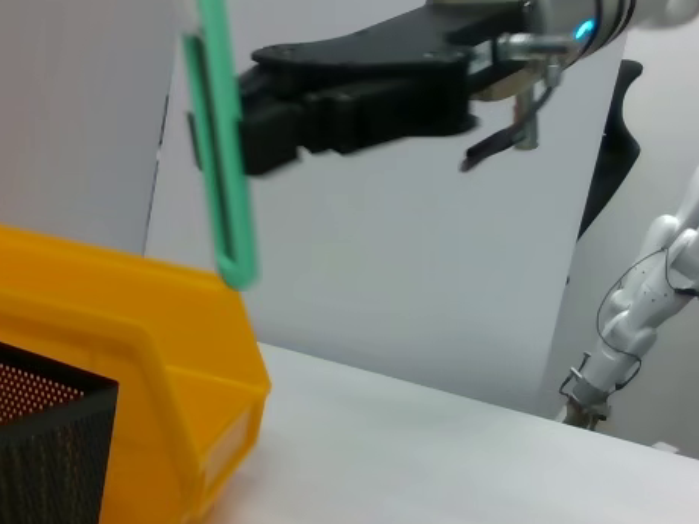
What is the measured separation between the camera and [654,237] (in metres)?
2.177

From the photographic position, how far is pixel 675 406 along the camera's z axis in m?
2.568

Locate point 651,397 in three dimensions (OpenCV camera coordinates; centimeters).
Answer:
(81.7, 36.9, 257.8)

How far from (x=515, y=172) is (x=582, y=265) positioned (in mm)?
1780

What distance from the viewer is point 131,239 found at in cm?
88.6

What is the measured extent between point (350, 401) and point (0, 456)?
466 mm

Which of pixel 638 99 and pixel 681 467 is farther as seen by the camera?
pixel 638 99

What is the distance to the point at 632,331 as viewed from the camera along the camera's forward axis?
202.5cm

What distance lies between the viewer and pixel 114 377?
42.6 cm

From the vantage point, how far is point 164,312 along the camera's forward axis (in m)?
0.550

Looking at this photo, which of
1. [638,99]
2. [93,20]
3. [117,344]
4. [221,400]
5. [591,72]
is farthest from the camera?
[638,99]

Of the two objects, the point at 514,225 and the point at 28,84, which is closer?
the point at 28,84

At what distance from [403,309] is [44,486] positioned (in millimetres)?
573

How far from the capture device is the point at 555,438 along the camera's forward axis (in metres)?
0.760

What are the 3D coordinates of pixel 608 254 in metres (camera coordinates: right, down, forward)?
(0.695, -0.020, 2.544)

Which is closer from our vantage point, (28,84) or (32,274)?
(32,274)

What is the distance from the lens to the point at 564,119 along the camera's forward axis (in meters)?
0.833

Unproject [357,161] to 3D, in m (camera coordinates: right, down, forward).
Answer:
(0.008, -0.094, 0.865)

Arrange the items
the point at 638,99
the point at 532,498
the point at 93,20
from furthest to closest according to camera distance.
the point at 638,99 > the point at 93,20 > the point at 532,498

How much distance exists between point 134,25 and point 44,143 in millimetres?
153

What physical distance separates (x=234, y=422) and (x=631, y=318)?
65.64 inches

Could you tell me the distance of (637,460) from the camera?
74.7cm

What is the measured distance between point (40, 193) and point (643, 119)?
204.6cm
